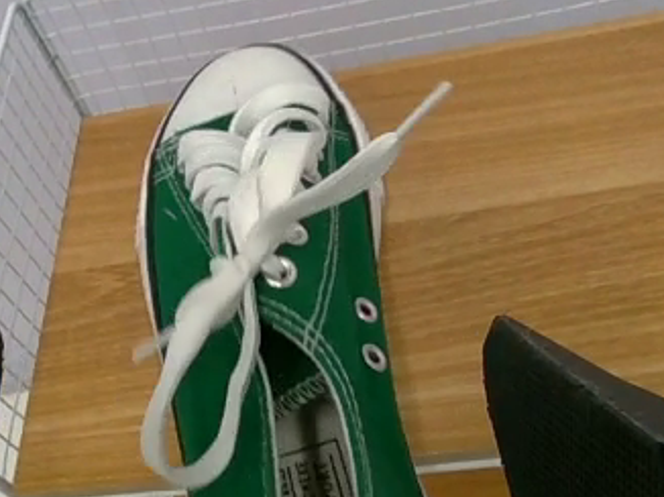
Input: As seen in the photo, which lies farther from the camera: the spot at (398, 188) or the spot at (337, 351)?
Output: The spot at (398, 188).
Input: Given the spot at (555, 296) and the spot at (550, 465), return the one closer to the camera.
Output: The spot at (550, 465).
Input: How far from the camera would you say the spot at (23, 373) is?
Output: ~29.7 centimeters.
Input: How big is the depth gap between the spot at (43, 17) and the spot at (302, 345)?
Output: ~13.2 centimeters.
